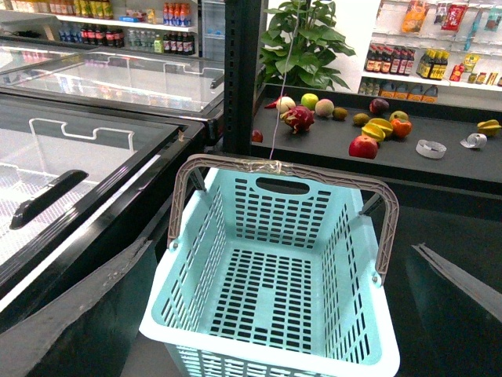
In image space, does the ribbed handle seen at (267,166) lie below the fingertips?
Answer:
No.
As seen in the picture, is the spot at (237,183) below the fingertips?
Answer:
No.
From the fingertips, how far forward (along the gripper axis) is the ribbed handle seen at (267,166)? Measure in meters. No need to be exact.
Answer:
Roughly 0.28 meters.
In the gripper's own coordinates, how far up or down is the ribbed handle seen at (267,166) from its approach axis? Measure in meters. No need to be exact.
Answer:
Down by 0.10 meters.
